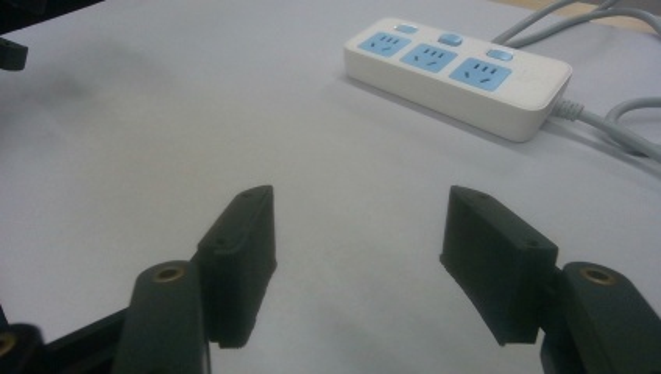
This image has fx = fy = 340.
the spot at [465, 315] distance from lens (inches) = 6.5
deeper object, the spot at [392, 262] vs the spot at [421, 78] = spot at [421, 78]
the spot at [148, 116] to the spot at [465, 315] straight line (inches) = 11.5
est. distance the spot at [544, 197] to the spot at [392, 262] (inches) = 4.1
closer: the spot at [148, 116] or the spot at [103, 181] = spot at [103, 181]
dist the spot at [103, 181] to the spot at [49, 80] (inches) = 7.8
